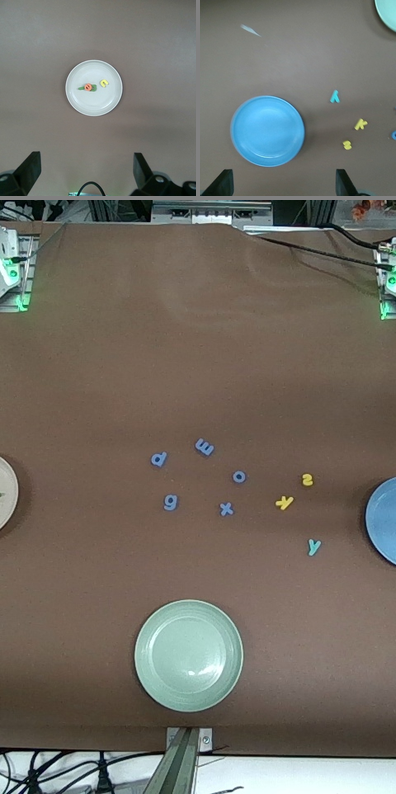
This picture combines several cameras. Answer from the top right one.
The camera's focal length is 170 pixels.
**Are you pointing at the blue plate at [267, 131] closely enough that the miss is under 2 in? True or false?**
False.

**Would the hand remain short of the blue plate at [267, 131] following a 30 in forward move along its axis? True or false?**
False.

